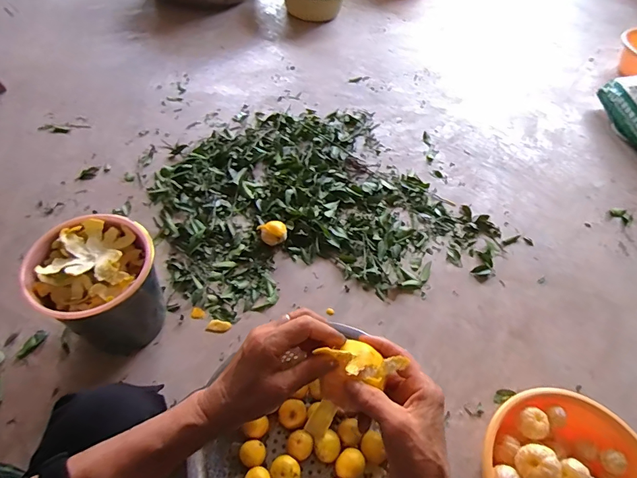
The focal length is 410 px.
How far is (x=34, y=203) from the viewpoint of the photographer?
1075 mm

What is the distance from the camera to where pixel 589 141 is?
1427 mm

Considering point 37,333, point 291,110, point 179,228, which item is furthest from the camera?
point 291,110

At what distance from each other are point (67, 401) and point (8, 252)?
800 millimetres

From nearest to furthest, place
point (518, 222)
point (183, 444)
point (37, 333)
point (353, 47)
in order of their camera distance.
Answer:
point (183, 444) < point (37, 333) < point (518, 222) < point (353, 47)

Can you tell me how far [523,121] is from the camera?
1.464 m

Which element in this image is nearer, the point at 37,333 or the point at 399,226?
the point at 37,333

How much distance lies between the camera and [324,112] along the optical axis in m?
1.412

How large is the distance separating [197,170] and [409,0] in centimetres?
151.6

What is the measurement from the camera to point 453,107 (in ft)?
4.893

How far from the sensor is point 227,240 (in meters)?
1.066

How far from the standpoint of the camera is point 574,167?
1.353 metres

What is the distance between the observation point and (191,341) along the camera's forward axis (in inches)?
36.31

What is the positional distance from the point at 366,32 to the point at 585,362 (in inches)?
59.16

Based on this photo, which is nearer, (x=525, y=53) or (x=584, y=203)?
(x=584, y=203)

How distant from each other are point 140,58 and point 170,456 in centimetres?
152.3

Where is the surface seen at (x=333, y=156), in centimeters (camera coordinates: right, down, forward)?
(4.6, -25.5, 126.7)

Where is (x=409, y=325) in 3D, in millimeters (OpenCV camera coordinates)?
(217, 206, 973)

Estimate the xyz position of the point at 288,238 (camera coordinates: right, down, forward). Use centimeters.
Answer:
(-7.9, -0.3, 107.5)

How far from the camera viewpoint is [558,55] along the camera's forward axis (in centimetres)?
179.8

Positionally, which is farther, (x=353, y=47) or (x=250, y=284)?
(x=353, y=47)

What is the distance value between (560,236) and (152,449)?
3.924 ft

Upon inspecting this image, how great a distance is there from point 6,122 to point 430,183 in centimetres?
130.8
